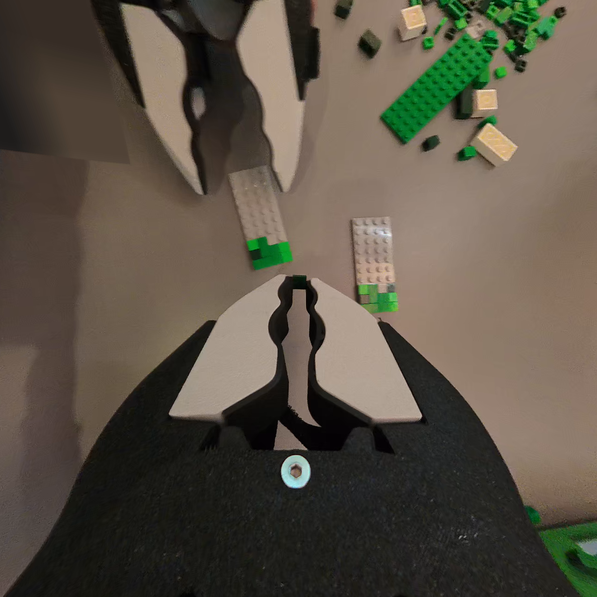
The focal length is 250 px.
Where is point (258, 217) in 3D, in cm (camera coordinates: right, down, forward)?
(-3.3, -6.7, 20.6)

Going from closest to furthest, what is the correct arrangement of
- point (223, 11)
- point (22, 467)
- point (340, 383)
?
point (340, 383)
point (223, 11)
point (22, 467)

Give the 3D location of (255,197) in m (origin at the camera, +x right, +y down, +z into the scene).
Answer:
(-0.035, -0.083, 0.206)

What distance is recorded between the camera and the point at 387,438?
2.33 inches

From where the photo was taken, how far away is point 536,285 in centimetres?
22.8

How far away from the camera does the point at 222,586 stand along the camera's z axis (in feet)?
0.121

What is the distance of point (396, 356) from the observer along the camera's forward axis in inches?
3.17

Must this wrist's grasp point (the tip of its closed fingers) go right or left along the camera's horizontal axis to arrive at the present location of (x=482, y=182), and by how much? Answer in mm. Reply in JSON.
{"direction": "right", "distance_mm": 163}

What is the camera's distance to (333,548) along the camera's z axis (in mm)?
40

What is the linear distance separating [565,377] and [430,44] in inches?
12.56

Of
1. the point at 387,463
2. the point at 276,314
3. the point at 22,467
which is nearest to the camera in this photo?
the point at 387,463

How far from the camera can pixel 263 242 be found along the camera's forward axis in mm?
203

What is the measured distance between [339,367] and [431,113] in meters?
0.241

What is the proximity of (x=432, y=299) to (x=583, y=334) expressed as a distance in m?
0.150

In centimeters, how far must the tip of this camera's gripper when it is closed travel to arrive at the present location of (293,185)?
10.8

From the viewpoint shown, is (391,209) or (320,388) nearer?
(320,388)

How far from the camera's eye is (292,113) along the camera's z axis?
5.77 inches

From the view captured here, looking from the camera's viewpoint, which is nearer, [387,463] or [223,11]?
[387,463]

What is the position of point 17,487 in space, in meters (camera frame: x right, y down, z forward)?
(-0.217, 0.146, 0.193)

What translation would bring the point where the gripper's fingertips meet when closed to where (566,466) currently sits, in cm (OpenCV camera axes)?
(24.7, 16.4, 8.7)

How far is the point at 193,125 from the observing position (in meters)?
0.156

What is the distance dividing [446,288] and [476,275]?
0.030 meters

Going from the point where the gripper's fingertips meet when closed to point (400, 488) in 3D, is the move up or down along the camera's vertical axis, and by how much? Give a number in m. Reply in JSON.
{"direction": "down", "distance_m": 0.045}

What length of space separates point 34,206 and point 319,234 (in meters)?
0.222

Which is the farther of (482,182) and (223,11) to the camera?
(482,182)

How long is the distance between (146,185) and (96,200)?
4.0cm

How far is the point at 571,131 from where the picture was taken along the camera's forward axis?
229 millimetres
